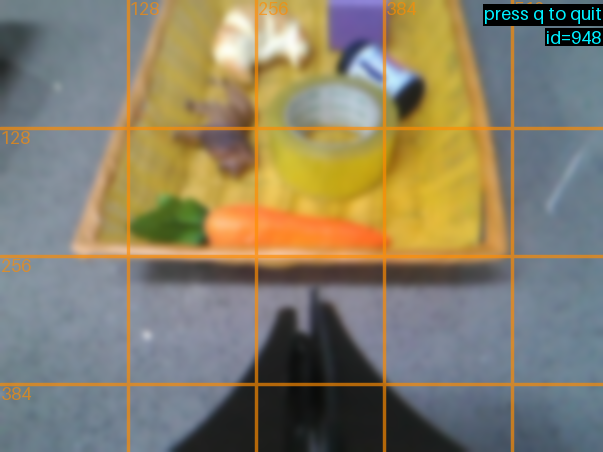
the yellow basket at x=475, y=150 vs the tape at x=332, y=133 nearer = The yellow basket
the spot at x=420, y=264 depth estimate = 37 centimeters
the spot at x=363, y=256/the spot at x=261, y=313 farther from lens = The spot at x=261, y=313
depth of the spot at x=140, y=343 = 34 centimeters
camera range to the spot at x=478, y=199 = 33 centimeters
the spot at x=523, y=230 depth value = 38 centimeters
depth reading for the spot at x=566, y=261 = 36 centimeters
